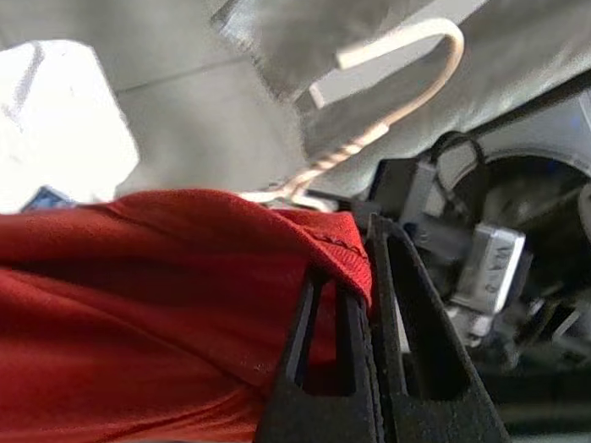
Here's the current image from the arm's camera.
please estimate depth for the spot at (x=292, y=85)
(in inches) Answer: 35.6
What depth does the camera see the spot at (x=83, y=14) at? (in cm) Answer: 122.0
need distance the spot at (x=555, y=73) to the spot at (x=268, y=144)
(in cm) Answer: 94.1
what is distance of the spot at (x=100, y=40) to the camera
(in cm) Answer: 123.3
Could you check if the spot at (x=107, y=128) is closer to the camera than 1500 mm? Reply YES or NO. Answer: YES
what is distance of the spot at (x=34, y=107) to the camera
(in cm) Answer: 62.6
